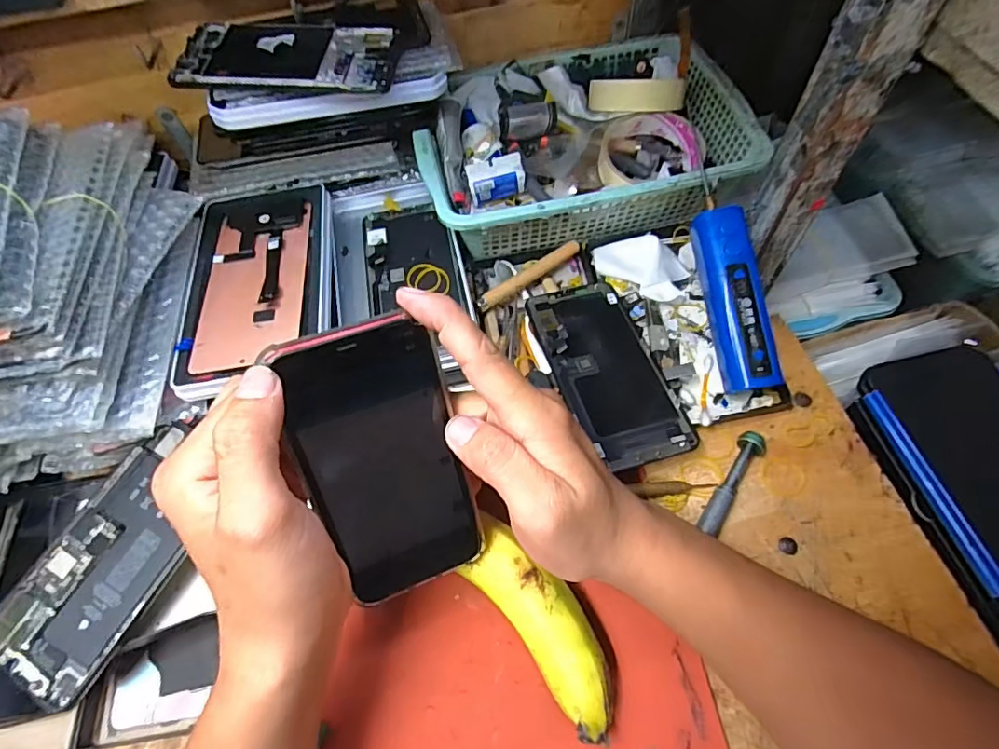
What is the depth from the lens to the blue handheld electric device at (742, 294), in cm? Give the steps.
Edge pixels: (704, 168), (755, 391)
True size across the line of sight ≈ 16.6 cm
Apparent size = √((755 - 704)² + (391 - 168)²) = 229 px
Focal length ≈ 520 px
Depth = focal length × true size / apparent size = 520 × 16.6 / 229 = 37.7 cm
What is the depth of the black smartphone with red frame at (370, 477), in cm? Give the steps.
Edge pixels: (337, 328), (427, 581)
True size across the line of sight ≈ 13.2 cm
Apparent size = √((427 - 337)² + (581 - 328)²) = 269 px
Depth = focal length × true size / apparent size = 520 × 13.2 / 269 = 25.5 cm
